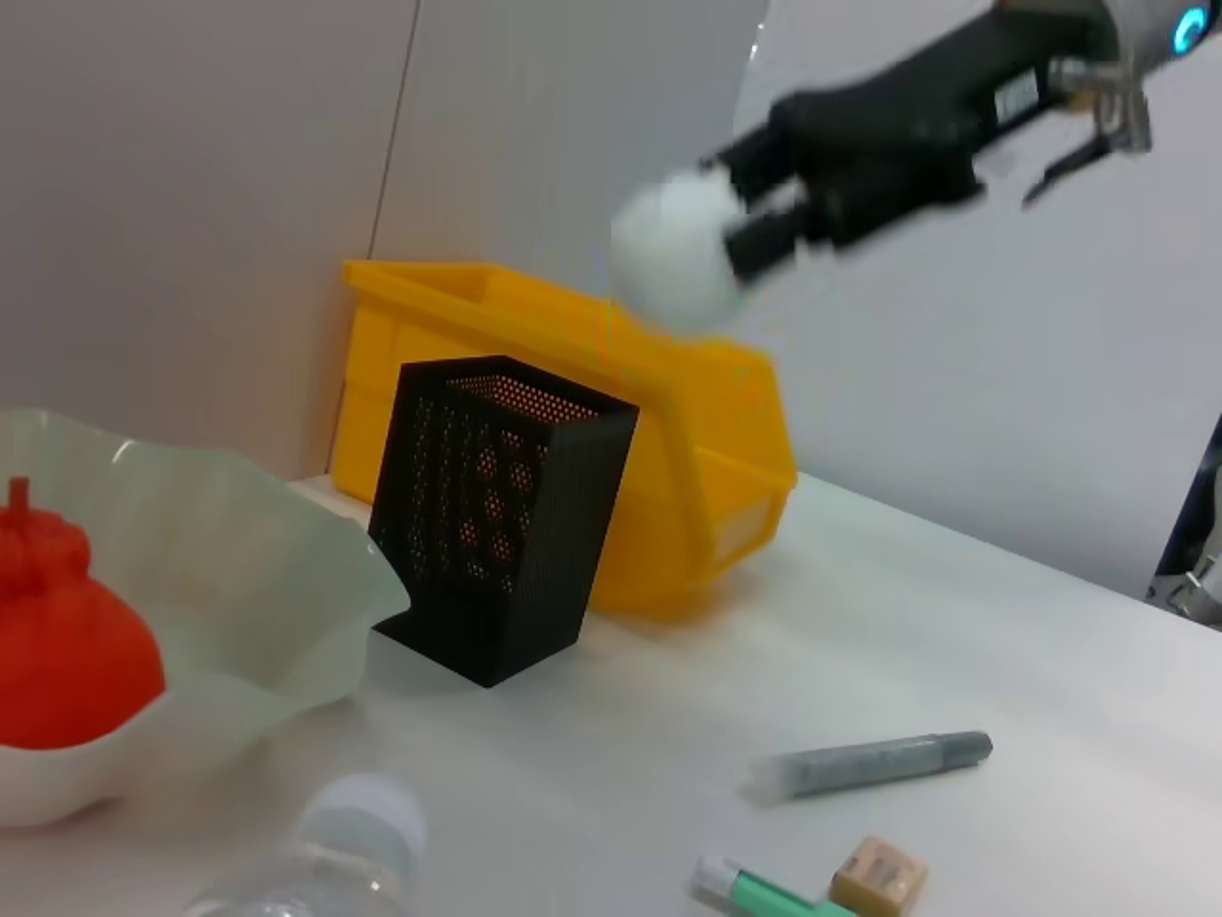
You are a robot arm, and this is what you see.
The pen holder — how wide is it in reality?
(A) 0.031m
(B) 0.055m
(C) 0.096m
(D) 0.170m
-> (C)
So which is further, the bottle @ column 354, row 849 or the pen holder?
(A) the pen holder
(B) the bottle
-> (A)
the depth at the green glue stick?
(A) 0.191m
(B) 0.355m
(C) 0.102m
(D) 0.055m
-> (B)
